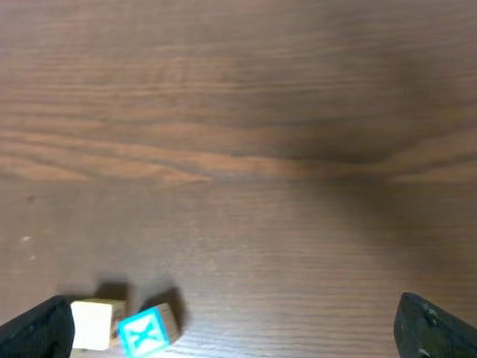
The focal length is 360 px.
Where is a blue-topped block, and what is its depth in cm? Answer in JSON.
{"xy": [149, 333], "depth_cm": 24.3}
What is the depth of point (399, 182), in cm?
27.6
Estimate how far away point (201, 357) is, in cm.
26.7
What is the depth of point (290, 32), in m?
0.313
